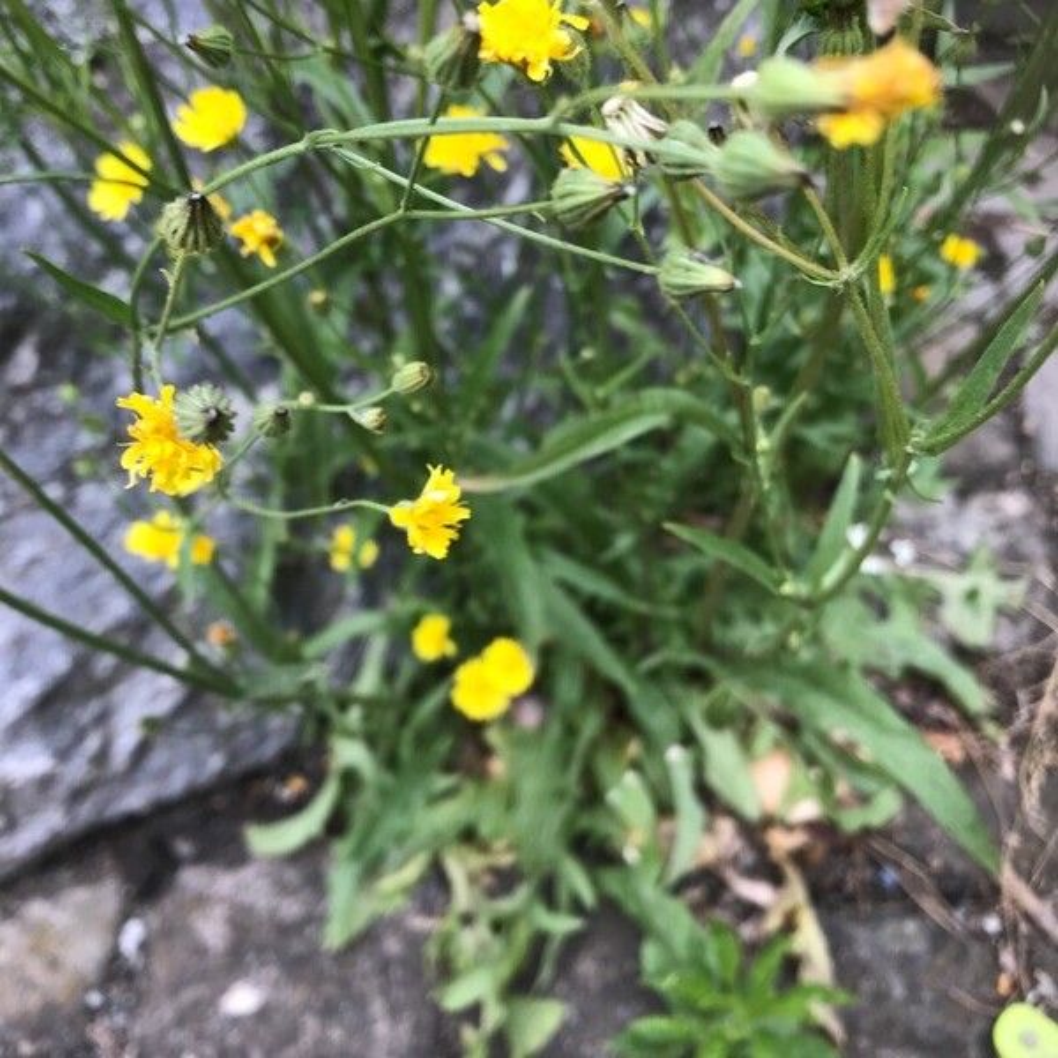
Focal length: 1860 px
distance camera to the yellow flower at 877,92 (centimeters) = 20.8
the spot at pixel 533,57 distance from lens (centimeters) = 25.8
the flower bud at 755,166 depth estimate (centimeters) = 22.9
